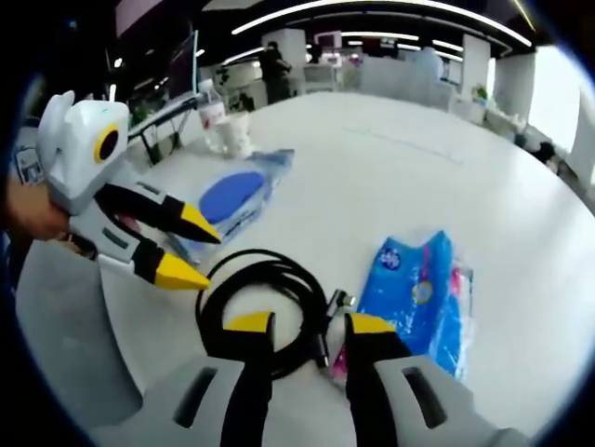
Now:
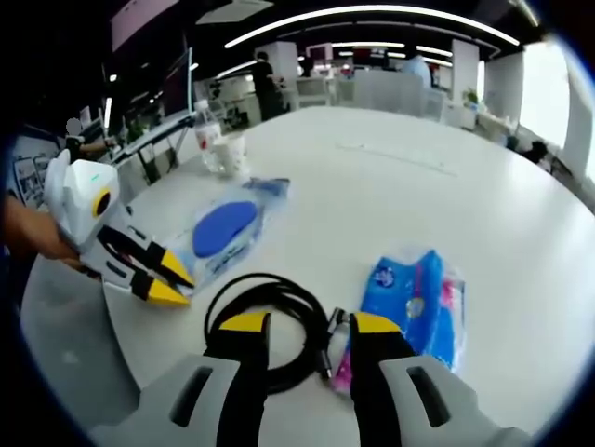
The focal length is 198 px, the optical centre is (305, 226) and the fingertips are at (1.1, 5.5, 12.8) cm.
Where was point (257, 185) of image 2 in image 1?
[261, 157]
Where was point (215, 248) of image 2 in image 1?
[224, 214]
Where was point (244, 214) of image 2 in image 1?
[251, 182]
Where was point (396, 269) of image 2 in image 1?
[402, 251]
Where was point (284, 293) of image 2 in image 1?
[283, 273]
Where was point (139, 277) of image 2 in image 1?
[145, 250]
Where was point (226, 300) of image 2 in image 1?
[221, 278]
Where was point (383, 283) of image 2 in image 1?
[388, 265]
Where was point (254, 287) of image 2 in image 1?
[251, 264]
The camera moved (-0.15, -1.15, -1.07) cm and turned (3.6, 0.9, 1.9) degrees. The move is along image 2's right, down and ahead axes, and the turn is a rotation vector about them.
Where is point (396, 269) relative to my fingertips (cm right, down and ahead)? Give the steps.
Same point in image 1: (402, 251)
Lens distortion: small
Without the rotation = (402, 251) rotated by (-3.6, -0.9, -1.9) degrees = (400, 260)
Shift in y = 260 - 269 = -9 px, too small to triangulate
Depth by eye: about 17.6 cm
Right of the camera: about 8.9 cm
Down from the camera: about 4.2 cm
Offset = (right, down, depth) - fingertips = (8.9, 4.2, 17.6) - (1.1, 5.5, 12.8) = (7.8, -1.3, 4.8) cm
Between the fingers? no
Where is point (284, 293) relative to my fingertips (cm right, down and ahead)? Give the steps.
Same point in image 1: (283, 273)
Lens distortion: small
Without the rotation = (283, 273) rotated by (-3.6, -0.9, -1.9) degrees = (281, 287)
Shift in y = 287 - 293 = -6 px, too small to triangulate
Depth by eye: about 18.0 cm
Right of the camera: about -2.0 cm
Down from the camera: about 6.4 cm
Offset = (right, down, depth) - fingertips = (-2.0, 6.4, 18.0) - (1.1, 5.5, 12.8) = (-3.1, 0.9, 5.2) cm
Between the fingers? no
